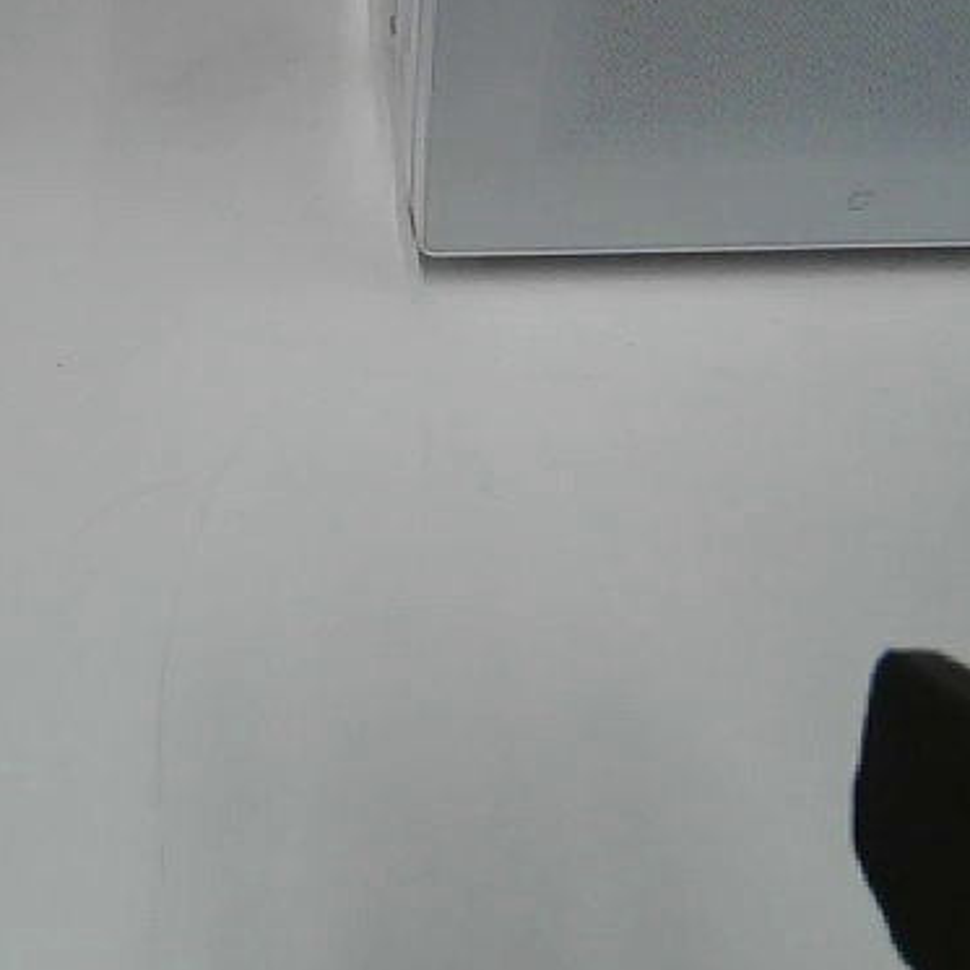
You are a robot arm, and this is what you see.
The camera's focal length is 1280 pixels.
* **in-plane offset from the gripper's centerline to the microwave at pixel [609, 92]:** 9.5cm right, then 4.4cm up
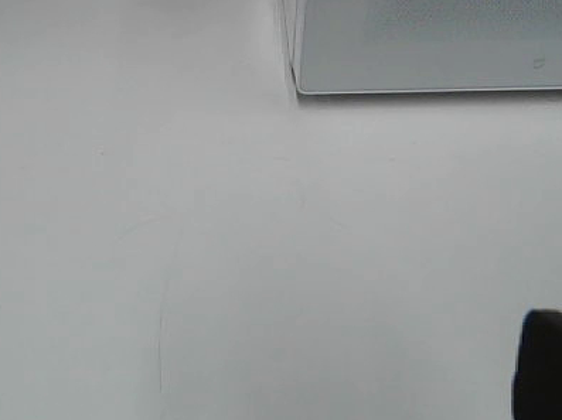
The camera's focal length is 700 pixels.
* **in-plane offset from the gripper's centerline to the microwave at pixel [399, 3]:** 10.6cm right, then 4.6cm up
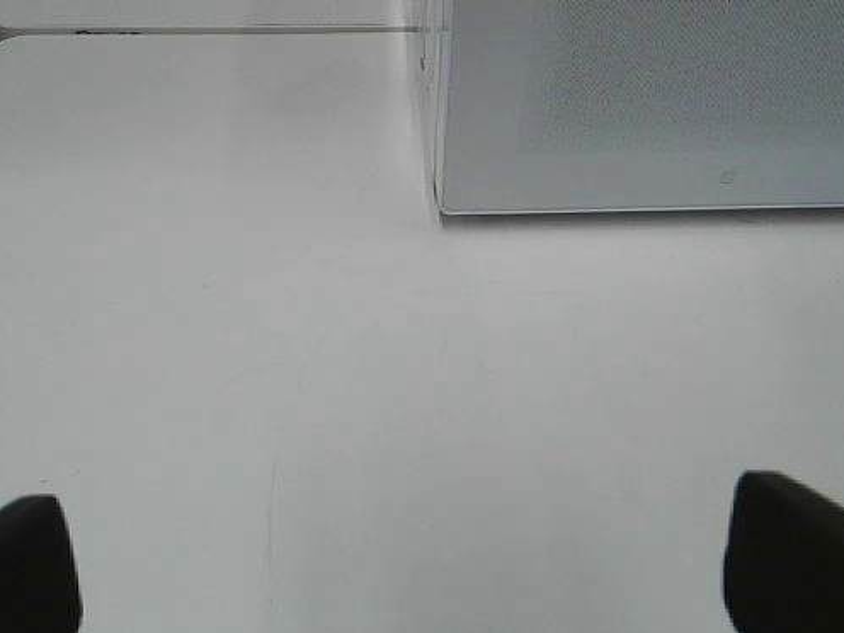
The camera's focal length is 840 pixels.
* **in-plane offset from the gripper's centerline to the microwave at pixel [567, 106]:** 9.7cm right, then 4.4cm up
